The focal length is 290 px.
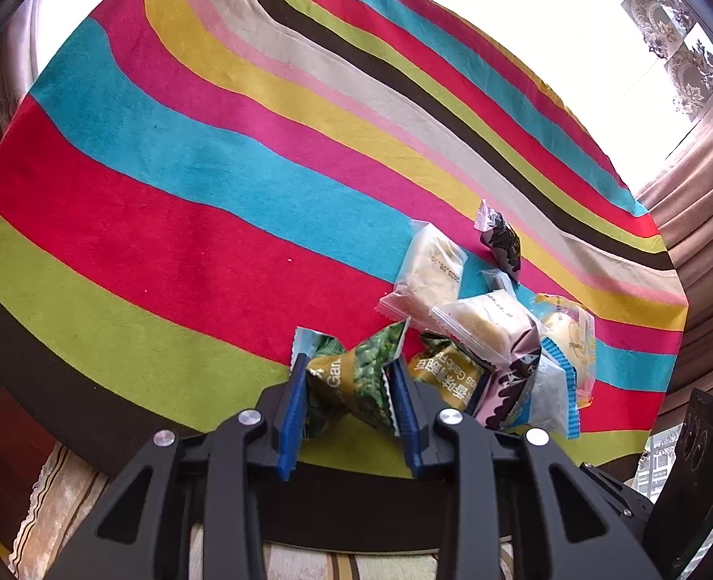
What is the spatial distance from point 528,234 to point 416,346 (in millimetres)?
252

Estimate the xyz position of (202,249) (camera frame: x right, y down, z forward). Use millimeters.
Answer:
(-82, -22, 139)

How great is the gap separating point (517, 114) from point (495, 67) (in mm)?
91

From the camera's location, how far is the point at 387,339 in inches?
4.47

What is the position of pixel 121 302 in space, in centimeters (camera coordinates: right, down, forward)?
(-11.5, 0.6, 10.9)

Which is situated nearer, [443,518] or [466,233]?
[443,518]

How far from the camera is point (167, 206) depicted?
0.14 metres

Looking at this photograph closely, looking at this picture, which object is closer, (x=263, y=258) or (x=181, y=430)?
(x=181, y=430)

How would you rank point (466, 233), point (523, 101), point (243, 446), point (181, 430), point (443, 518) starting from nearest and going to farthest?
point (243, 446) < point (181, 430) < point (443, 518) < point (466, 233) < point (523, 101)

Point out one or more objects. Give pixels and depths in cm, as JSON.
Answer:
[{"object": "green pea packet", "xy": [353, 381], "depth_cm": 10.3}]

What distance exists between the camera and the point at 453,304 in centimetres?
15.6

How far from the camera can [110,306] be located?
0.344 ft

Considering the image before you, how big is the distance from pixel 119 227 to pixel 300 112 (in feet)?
0.55

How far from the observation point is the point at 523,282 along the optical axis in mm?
258

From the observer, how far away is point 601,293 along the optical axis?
1.144ft

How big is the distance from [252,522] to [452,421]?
0.06 metres

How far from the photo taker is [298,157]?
0.637 feet

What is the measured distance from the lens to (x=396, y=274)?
0.19 m
